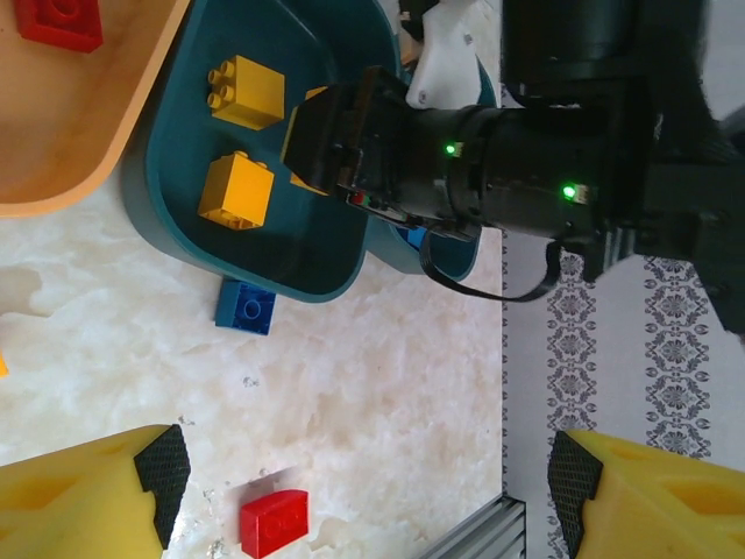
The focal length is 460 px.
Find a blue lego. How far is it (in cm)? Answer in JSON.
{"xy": [245, 305], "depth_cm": 30.8}
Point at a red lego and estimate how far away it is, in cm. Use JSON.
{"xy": [272, 521], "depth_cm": 32.3}
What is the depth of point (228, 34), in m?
0.323
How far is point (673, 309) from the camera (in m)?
0.600
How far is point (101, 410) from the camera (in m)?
0.259
